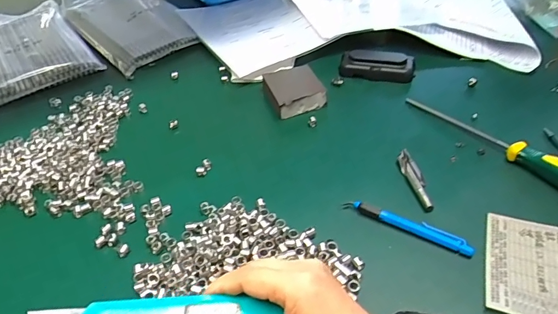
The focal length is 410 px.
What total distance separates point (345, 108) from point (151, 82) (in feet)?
0.996

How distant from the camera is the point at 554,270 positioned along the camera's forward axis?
37.0cm

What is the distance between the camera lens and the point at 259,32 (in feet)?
2.324

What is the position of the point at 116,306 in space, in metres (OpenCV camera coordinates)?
(-0.102, 0.093, 0.258)

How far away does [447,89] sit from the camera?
0.605 metres

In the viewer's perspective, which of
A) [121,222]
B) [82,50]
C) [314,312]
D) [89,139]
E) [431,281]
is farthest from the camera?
[82,50]

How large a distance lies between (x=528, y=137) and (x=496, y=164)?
0.110 metres

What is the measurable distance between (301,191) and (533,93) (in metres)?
0.394

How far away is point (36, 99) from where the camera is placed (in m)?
0.617

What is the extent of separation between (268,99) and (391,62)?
188 mm

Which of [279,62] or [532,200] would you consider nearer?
[532,200]

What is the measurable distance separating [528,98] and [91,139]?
2.038ft

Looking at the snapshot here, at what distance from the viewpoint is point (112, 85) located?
2.102 ft

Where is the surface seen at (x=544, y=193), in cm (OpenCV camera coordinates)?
(28.7, 3.9, 44.8)

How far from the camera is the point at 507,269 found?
0.372m

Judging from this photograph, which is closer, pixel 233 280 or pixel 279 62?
pixel 233 280

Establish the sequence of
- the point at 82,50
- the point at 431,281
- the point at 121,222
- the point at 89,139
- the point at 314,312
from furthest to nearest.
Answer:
the point at 82,50, the point at 89,139, the point at 121,222, the point at 431,281, the point at 314,312

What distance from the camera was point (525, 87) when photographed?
61.2 cm

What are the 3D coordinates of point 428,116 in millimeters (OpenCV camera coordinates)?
(195, -53, 542)

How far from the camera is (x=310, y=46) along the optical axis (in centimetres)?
63.0

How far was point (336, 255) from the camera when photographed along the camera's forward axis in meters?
0.381

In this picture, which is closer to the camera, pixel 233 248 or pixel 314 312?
pixel 314 312

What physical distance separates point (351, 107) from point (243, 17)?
325 mm
